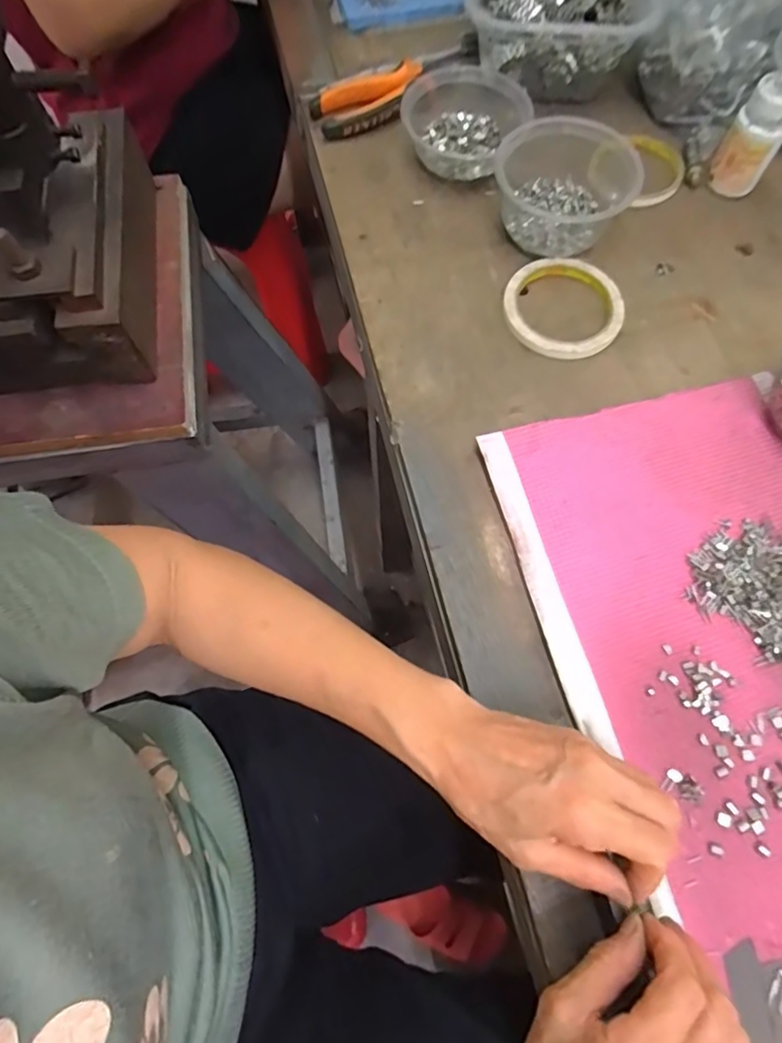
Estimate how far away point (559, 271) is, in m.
0.479
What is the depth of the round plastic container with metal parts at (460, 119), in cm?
54.0
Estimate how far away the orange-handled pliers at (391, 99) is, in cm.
56.9
